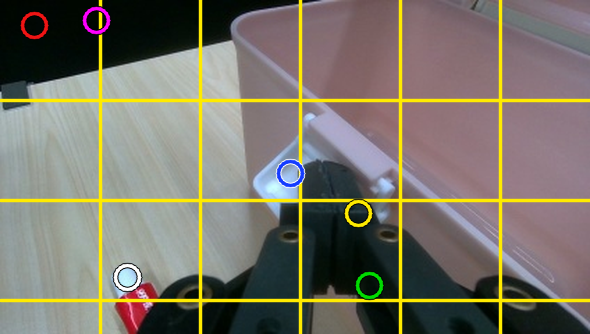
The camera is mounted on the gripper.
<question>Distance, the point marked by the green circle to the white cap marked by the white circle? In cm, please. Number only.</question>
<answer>16.0</answer>
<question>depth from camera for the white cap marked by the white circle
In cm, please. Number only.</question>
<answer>17.4</answer>
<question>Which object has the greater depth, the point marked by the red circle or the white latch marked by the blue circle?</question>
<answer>point marked by the red circle</answer>
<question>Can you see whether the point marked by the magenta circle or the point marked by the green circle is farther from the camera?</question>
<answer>point marked by the magenta circle</answer>
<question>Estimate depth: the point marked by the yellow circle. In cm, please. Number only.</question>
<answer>7.2</answer>
